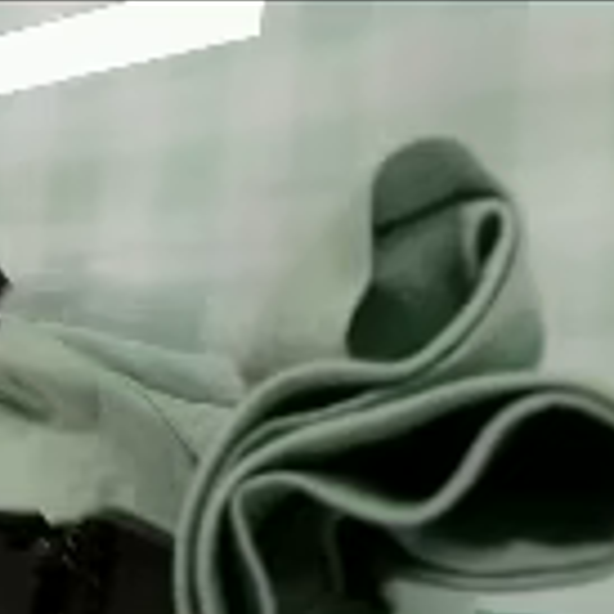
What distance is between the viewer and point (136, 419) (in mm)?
489

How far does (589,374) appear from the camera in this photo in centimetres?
43.0

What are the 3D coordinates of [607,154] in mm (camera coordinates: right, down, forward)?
(123, -62, 451)

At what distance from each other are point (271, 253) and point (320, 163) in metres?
0.049

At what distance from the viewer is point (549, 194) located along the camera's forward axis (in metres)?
0.457

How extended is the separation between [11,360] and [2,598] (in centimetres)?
15.8

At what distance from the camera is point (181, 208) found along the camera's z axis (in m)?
0.540

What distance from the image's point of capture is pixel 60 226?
1.878 feet

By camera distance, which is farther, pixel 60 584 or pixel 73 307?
pixel 73 307

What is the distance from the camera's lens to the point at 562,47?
1.557 ft

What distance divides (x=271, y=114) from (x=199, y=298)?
9.9 cm

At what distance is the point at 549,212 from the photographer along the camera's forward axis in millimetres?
455

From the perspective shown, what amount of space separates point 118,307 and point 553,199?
22.3 cm

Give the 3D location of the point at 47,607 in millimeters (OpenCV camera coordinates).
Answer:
(-105, 121, 398)

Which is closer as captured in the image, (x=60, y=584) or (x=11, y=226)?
(x=60, y=584)

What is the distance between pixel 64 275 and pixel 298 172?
143 millimetres

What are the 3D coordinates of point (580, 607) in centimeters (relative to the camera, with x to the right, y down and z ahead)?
(10.8, 11.9, 40.8)

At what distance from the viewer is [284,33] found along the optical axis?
543 millimetres

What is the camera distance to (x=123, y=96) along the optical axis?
0.580m

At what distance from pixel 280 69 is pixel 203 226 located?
0.087 m
